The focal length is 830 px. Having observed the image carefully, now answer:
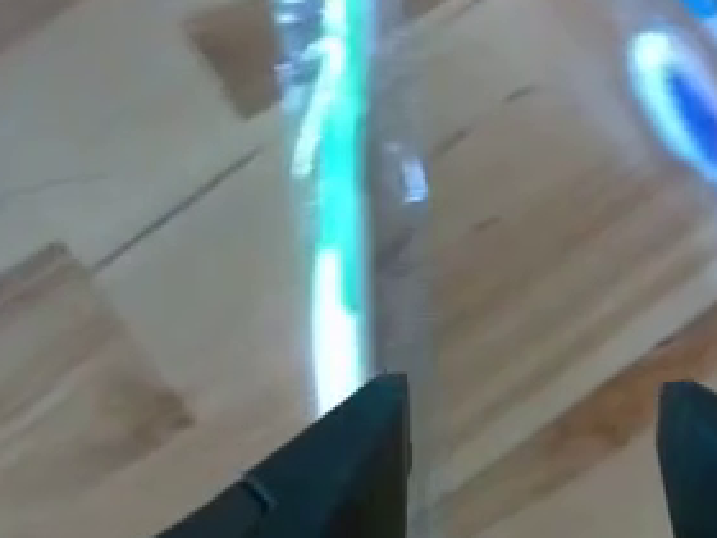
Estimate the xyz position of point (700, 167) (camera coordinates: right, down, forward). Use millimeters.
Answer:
(76, -22, 176)

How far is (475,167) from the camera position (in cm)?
16.9

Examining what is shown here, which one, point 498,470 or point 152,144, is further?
point 498,470

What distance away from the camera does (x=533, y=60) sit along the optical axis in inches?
6.59

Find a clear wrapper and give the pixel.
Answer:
(323, 144)

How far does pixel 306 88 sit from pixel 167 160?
29 mm

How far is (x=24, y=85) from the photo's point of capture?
0.154 metres

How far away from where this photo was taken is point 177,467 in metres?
0.171

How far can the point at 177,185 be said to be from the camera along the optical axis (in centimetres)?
16.1

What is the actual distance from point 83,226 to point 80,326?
0.019 m

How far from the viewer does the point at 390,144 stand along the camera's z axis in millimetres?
166

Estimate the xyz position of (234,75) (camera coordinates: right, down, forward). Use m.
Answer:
(-0.023, -0.036, 0.159)

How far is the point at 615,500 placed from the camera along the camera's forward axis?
7.42 inches

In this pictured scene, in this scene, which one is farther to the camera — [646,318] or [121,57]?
[646,318]

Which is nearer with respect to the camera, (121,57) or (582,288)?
(121,57)

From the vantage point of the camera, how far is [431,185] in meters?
0.169

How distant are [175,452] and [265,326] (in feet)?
0.101
